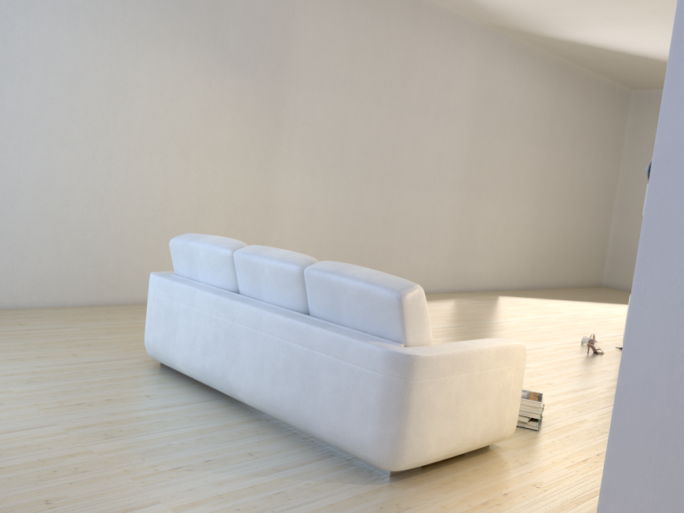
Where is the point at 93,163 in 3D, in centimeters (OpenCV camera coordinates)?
(-205, -76, 571)

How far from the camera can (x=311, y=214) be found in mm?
7510

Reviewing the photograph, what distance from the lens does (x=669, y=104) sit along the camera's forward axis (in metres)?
2.12

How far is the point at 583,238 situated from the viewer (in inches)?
476

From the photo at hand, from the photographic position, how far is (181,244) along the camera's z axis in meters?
4.12

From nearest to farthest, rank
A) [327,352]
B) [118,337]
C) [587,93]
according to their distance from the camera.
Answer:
1. [327,352]
2. [118,337]
3. [587,93]

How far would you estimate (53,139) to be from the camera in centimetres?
545

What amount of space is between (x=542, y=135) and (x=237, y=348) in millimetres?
8228

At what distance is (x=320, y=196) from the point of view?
24.8ft

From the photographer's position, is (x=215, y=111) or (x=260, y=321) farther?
(x=215, y=111)

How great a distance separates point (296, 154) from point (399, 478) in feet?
15.6

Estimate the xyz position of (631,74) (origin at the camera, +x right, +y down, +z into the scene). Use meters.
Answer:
(4.66, -2.93, 11.27)

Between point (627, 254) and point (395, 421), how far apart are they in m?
10.9

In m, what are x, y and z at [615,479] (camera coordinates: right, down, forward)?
(0.87, 0.71, 2.21)

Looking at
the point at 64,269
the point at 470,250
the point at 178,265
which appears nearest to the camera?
the point at 178,265

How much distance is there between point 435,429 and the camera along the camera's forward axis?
2.98 meters

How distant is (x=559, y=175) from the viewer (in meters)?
11.2

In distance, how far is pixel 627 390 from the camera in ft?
7.20

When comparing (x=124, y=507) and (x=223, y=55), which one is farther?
(x=223, y=55)

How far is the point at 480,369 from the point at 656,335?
1.12 metres

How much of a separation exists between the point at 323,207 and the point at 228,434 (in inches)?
179

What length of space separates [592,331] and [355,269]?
518 cm

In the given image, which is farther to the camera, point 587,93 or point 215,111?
point 587,93
